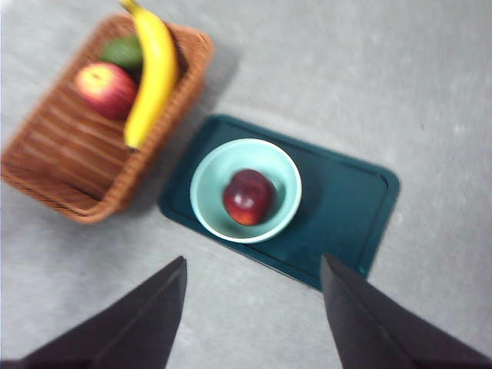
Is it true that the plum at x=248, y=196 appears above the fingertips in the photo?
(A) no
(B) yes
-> (B) yes
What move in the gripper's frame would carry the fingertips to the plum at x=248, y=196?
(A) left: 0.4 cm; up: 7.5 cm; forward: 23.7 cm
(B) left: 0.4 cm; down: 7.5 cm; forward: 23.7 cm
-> (B) left: 0.4 cm; down: 7.5 cm; forward: 23.7 cm
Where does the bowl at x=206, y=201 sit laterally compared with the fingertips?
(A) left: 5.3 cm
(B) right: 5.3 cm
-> (A) left: 5.3 cm
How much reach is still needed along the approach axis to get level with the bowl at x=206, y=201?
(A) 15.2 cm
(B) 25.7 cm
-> (B) 25.7 cm
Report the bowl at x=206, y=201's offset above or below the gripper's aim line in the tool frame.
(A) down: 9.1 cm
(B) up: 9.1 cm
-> (A) down: 9.1 cm
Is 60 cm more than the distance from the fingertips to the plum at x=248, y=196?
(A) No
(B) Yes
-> (B) Yes
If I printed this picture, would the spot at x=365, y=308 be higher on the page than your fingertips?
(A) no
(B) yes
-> (A) no
